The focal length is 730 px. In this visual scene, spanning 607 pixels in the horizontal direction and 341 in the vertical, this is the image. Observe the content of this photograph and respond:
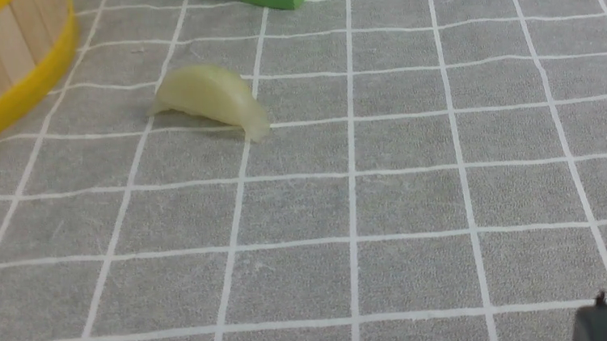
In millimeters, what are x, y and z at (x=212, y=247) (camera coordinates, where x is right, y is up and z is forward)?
(-36, -31, 301)

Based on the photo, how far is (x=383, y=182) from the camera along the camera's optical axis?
317 millimetres

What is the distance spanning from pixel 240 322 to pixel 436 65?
7.08 inches

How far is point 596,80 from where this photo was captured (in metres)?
0.353

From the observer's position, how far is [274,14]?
0.434 m

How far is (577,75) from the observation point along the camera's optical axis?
1.175 feet

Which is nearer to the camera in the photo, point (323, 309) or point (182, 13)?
point (323, 309)

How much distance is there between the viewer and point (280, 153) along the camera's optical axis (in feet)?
1.116

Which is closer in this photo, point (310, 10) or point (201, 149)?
point (201, 149)

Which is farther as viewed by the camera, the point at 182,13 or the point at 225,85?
the point at 182,13

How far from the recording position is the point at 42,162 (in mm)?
354

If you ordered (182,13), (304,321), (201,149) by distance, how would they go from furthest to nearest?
(182,13), (201,149), (304,321)

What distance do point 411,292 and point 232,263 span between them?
7.2cm

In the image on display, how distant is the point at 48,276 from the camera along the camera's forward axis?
301 mm

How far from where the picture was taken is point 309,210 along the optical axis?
1.018 feet

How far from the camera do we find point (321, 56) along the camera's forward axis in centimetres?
39.6

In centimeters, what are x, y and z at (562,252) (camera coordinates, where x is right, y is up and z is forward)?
(10.0, -3.2, 27.5)

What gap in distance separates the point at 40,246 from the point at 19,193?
0.124ft

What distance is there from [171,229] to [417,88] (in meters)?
0.139

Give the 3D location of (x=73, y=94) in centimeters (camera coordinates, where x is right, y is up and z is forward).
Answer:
(-11.5, 3.9, 39.1)

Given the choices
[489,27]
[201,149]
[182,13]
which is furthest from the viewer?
[182,13]

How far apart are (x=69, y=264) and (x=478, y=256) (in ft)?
0.528

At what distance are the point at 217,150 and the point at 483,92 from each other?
132mm
